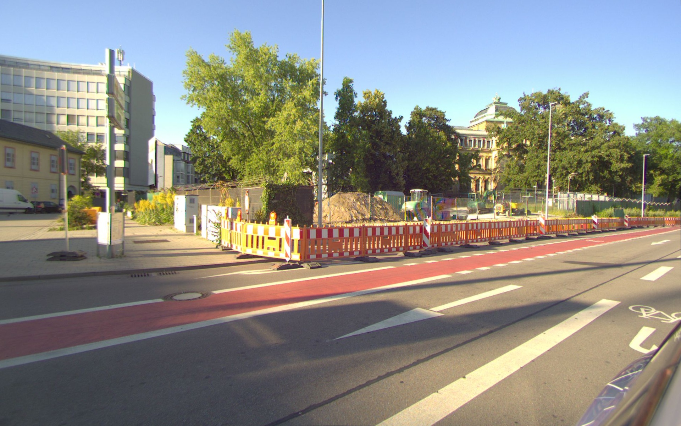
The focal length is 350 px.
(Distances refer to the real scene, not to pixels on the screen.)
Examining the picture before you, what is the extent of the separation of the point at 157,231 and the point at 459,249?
13962mm

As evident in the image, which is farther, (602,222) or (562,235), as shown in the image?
(602,222)

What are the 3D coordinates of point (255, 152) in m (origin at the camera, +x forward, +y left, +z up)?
(43.00, 9.80, 6.58)

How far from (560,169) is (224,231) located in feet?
203

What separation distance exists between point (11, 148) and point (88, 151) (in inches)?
571

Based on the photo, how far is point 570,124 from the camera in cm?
6133

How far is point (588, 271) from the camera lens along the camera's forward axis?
8.60m

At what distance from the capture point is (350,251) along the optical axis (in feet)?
35.5

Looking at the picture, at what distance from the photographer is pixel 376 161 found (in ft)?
171

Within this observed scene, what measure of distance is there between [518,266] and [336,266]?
4937 millimetres

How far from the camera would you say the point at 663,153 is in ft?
235

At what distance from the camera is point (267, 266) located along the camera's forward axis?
9.61 metres

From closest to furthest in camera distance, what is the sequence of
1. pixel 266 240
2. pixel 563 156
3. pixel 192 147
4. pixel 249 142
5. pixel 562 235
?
pixel 266 240, pixel 562 235, pixel 249 142, pixel 192 147, pixel 563 156

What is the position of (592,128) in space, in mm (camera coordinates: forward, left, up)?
(63016, -45904, 13870)

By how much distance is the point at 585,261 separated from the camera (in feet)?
34.8

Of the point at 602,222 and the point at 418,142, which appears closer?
the point at 602,222

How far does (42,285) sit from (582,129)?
76713mm

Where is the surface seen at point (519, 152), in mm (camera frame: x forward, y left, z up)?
(73050, -38110, 11258)

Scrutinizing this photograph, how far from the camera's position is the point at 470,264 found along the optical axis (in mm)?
9862

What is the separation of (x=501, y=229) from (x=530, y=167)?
57.7 m

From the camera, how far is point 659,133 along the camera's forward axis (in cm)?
7152

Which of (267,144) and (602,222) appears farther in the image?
(267,144)

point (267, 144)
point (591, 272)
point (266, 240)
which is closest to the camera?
point (591, 272)
